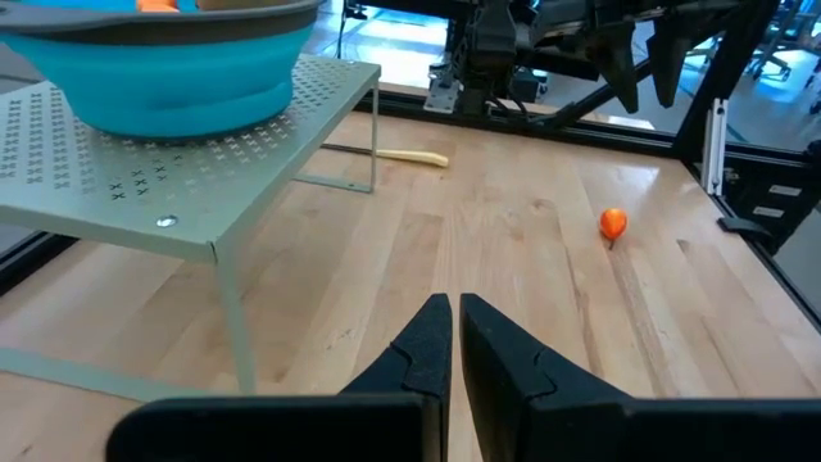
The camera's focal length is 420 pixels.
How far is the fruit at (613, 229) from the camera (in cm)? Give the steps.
Actual size ≈ 4.0 cm
Opposite edges: (613, 208), (613, 243)
Size in pixels = 243 - 208 = 35 px
Distance = focal length × actual size / size in pixels = 420 × 4.0 / 35 = 48.0 cm
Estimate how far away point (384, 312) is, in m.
0.366
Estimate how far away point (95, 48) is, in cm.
19.1
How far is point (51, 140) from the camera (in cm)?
25.1
